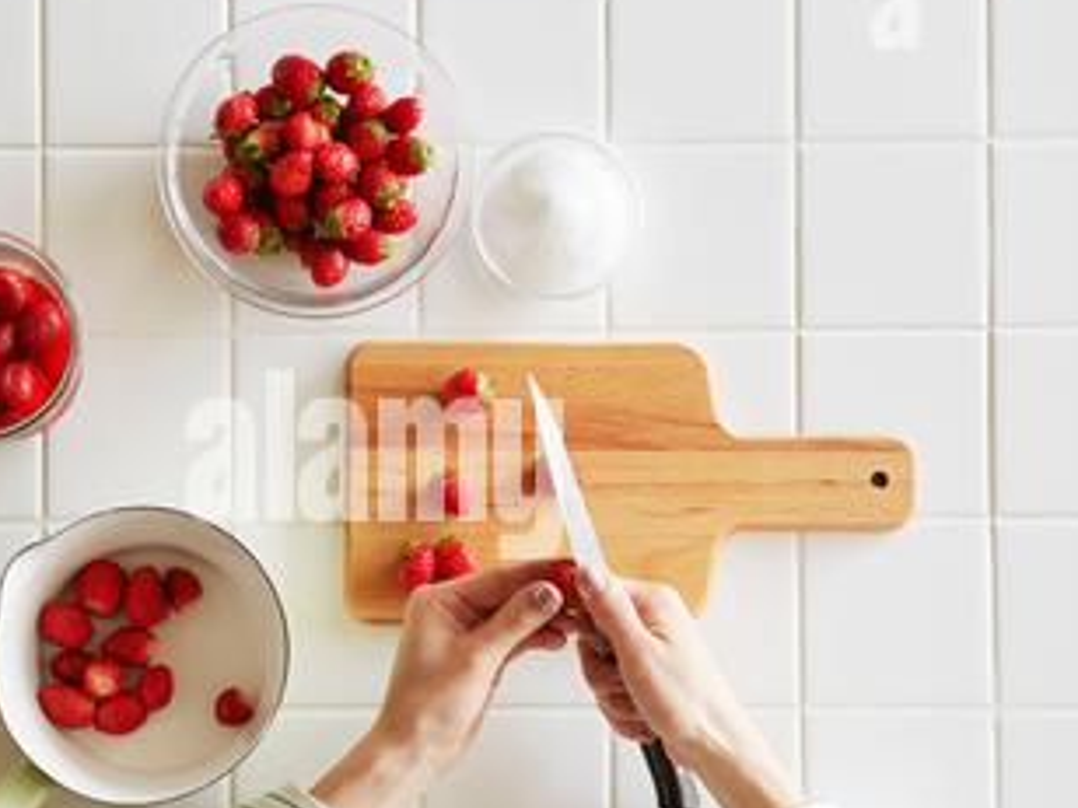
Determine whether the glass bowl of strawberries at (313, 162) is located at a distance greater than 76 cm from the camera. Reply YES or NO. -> YES.
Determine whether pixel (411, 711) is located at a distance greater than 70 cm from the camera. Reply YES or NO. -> YES.
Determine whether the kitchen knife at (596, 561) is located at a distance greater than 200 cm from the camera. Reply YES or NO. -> NO.
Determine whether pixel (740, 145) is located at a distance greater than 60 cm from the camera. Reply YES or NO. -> YES.
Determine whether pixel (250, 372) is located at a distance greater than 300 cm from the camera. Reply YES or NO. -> NO.
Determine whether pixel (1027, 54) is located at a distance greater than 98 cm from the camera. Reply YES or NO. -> YES.
